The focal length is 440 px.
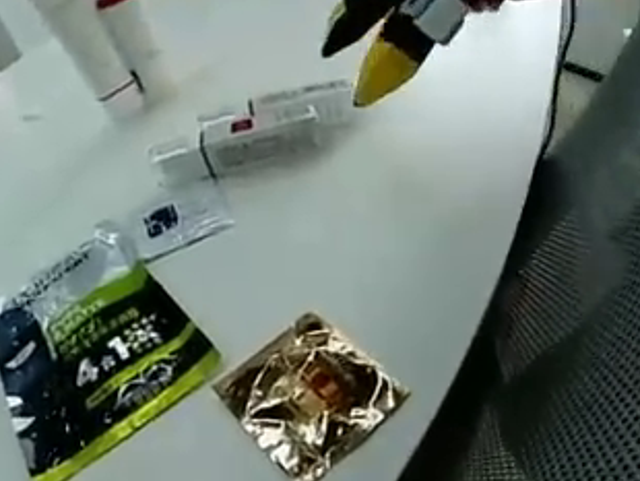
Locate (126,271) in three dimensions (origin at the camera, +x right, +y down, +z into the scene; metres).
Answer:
(-0.114, 0.017, 0.242)

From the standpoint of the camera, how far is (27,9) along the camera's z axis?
1.997m

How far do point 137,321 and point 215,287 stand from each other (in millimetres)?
46

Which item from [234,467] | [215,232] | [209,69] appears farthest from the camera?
[209,69]

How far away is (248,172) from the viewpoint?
0.976 feet

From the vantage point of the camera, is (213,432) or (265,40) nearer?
(213,432)

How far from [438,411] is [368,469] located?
3.8cm

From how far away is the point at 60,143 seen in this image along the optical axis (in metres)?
0.403

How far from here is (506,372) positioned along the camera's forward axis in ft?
0.602

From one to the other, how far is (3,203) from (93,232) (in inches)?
6.35

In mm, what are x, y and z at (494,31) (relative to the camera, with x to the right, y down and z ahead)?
(224, -254, 458)

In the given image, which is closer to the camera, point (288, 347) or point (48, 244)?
point (288, 347)

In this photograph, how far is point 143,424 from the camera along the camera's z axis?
0.172m

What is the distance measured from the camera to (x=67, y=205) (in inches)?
12.18

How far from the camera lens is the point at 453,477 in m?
0.153

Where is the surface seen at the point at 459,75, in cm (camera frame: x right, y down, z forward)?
(13.5, -15.4, 37.3)

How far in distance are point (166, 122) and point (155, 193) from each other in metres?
0.111

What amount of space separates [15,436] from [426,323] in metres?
0.217

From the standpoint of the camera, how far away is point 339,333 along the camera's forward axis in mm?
198

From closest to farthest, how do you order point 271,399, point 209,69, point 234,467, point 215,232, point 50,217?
point 234,467
point 271,399
point 215,232
point 50,217
point 209,69

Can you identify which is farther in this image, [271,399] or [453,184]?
[453,184]

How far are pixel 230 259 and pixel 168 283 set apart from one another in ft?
0.124

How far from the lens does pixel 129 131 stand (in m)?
0.381
